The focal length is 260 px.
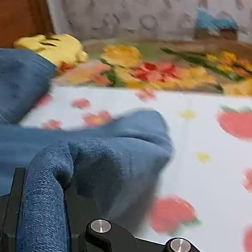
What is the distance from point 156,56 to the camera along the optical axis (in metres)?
1.341

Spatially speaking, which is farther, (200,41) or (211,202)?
(200,41)

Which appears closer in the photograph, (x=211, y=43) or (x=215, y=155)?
(x=215, y=155)

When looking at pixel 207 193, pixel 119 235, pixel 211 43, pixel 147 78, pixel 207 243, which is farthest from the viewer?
pixel 211 43

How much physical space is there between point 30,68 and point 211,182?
0.393 metres

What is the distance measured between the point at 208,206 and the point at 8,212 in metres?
0.237

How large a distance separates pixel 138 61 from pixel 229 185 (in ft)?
3.535

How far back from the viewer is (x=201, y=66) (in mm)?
1226

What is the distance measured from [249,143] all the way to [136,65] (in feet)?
3.237

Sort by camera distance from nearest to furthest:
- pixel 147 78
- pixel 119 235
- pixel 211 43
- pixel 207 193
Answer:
pixel 119 235 < pixel 207 193 < pixel 147 78 < pixel 211 43

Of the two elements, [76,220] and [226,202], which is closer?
[76,220]

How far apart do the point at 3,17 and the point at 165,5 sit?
1.354 m

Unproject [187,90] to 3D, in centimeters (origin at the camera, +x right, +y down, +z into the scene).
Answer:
(25.2, -13.6, 105.6)

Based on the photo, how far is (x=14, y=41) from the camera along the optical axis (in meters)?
1.104

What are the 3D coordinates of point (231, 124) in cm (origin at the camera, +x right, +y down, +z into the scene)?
(16.0, 0.0, 37.6)

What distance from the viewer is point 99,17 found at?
2.173m

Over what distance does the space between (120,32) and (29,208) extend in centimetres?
226.2

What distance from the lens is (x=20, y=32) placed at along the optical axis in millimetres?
1144

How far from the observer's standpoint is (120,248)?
2.95 inches

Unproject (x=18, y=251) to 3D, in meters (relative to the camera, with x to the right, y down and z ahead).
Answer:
(-0.030, 0.039, 0.071)

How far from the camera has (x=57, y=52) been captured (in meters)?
1.166

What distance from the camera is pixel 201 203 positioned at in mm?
277

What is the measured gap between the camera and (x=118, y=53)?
1.389m
